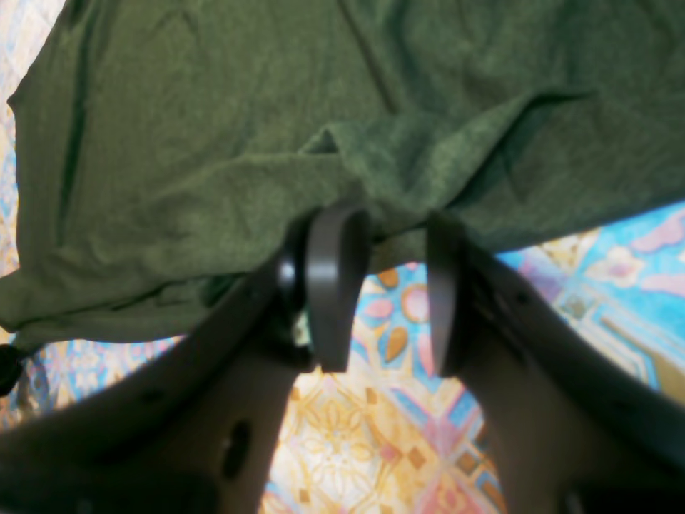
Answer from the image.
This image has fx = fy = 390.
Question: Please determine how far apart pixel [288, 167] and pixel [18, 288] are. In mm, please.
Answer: 421

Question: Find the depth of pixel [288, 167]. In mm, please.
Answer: 191

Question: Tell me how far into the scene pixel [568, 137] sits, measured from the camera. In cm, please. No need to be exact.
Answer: 13

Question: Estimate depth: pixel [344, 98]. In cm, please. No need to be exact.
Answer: 20

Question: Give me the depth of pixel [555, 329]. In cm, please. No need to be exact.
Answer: 7

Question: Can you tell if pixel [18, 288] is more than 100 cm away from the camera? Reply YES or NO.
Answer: NO.

